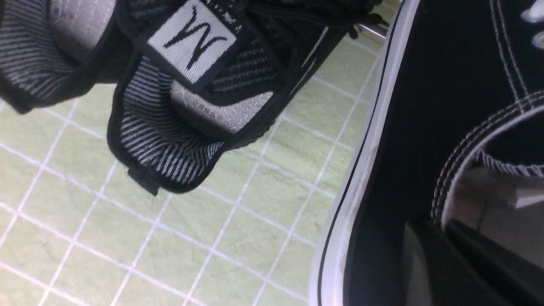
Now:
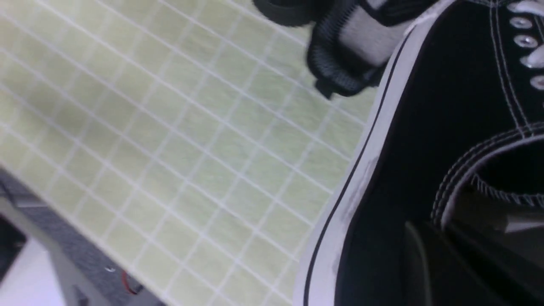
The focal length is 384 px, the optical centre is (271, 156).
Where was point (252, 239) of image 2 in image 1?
out of view
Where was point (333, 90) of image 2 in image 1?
[154, 184]
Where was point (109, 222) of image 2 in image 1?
out of view
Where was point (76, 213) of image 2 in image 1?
out of view
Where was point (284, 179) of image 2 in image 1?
[117, 285]
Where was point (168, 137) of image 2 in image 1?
out of view
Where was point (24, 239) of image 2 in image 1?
out of view
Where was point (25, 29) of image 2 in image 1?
out of view
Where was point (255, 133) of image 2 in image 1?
[67, 223]
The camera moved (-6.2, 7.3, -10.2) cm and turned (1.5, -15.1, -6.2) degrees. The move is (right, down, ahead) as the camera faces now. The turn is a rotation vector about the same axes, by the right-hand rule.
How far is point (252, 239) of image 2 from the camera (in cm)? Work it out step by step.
Match in image 1: out of view, so can't triangulate
Depth ≈ 42.3 cm
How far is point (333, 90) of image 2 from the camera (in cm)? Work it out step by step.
Match in image 1: (154, 184)
Lens distortion: small
Corrected for the turn = (154, 184) rotated by (-1.5, 15.1, 6.2) degrees = (256, 186)
Shift in y = 186 - 90 = 96 px
Pixels from centre = 186 - 156 = 30 px
Depth = (focal length * move down - pixels from centre * move ahead) / shift = (384 * 7.3 - 30 * (-10.2)) / 96 = (2803.2 - (-306)) / 96 = 3109.2 / 96 = 32.4 cm
